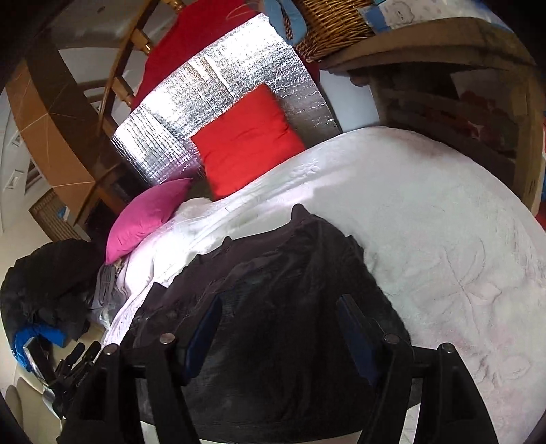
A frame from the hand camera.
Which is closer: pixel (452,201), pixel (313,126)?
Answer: Pixel (452,201).
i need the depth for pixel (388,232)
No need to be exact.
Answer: 27cm.
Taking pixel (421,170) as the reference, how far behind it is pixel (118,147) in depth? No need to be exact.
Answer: 53cm.
